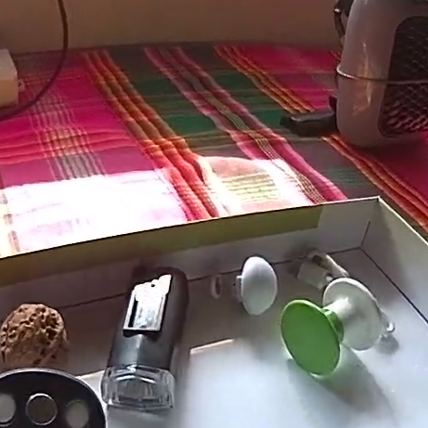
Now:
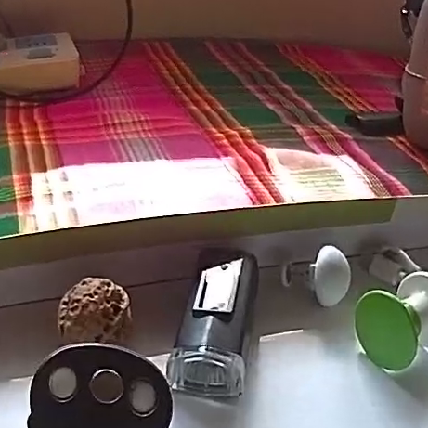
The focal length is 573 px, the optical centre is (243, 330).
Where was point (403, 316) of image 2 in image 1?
[325, 324]
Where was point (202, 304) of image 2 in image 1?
[132, 323]
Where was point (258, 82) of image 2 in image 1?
[195, 87]
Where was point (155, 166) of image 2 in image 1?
[91, 183]
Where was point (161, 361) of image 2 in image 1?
[95, 380]
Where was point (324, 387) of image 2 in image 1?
[253, 393]
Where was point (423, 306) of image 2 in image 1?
[346, 313]
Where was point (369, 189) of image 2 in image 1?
[302, 193]
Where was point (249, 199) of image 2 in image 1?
[182, 211]
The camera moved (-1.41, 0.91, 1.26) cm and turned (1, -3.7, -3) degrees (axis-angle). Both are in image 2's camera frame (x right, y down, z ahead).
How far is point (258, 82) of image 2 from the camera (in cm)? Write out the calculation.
In image 1: (195, 87)
Lens distortion: too large to triangulate
Depth by eye: about 45.4 cm
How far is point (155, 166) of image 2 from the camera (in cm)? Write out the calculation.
In image 1: (91, 183)
Lens distortion: too large to triangulate
Depth by eye: about 32.3 cm
